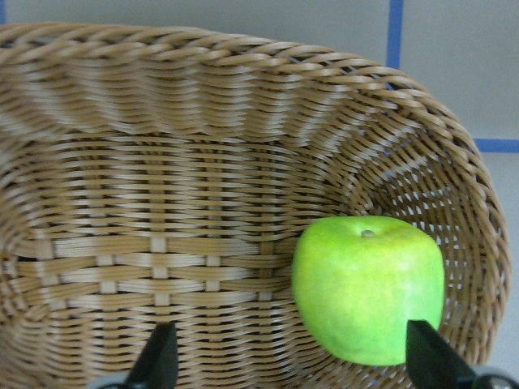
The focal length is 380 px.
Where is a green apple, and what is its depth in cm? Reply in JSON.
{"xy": [368, 271], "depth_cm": 18.1}
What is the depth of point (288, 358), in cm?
25.9
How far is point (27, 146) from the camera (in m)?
0.208
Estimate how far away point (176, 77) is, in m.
0.181
